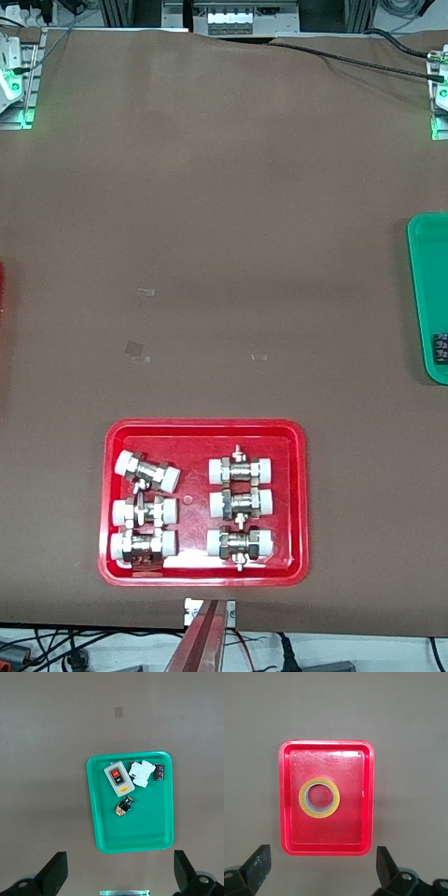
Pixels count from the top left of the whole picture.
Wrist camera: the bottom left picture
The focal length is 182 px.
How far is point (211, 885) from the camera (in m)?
0.10
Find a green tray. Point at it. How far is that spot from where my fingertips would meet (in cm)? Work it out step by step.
Where the fingertips would meet: pixel (121, 854), depth ~ 16.4 cm
Green tray: pixel (136, 831), depth ~ 63.3 cm
Forward = object depth - fingertip depth = 63.3 - 16.4 = 46.9 cm
Right of the fingertips ~ 2.2 cm
Down from the fingertips ~ 9.6 cm
Straight-line distance = sqrt(forward**2 + right**2 + down**2) = sqrt(46.9**2 + 2.2**2 + 9.6**2) = 47.9 cm
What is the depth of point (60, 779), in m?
0.59
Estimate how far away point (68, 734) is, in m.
0.56
